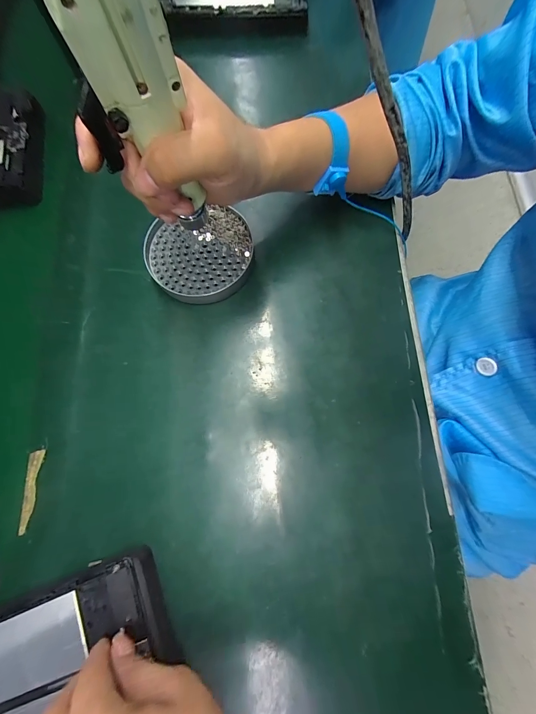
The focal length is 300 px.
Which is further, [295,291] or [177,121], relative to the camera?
[295,291]

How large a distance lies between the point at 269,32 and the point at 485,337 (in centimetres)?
48.7

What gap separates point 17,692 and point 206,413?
9.35 inches

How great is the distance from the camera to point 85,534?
26.1 centimetres

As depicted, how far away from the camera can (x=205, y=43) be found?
413 millimetres

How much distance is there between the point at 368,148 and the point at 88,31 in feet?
0.83

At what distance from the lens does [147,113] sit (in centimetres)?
15.4

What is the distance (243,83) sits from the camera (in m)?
0.40

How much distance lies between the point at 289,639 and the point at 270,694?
0.04 m

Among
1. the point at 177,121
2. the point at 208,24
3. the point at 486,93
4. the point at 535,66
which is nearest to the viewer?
the point at 177,121

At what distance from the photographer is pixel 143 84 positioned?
5.69 inches

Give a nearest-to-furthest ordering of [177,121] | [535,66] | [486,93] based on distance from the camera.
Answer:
1. [177,121]
2. [535,66]
3. [486,93]

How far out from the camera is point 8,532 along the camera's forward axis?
0.27 metres

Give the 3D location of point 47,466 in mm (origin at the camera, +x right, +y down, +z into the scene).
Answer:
(-207, 103, 278)

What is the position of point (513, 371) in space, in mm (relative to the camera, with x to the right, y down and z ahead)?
(237, 14, 285)

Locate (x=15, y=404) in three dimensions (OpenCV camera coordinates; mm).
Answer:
(-249, 47, 292)

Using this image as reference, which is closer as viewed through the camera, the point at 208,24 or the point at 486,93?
the point at 486,93

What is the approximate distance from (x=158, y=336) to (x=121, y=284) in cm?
7.5

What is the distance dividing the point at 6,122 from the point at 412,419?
558 millimetres

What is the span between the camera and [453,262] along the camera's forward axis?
118.4cm

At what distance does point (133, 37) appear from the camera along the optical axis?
125 millimetres

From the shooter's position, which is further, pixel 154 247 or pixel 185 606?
pixel 154 247

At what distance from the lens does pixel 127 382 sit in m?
0.29
